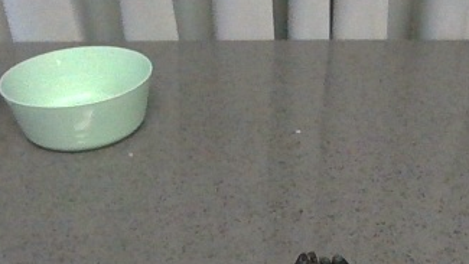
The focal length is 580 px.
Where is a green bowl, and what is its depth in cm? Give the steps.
Location: (77, 113)
Opposite edges: (11, 106), (147, 91)
Apparent size = sqrt((147 - 11)^2 + (106 - 91)^2) = 137 px
Real size ≈ 10.0 cm
Depth = focal length * real size / apparent size = 580 * 10.0 / 137 = 42.3 cm
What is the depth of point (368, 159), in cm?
43.2
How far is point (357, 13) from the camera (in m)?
0.641
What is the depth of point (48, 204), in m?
0.385
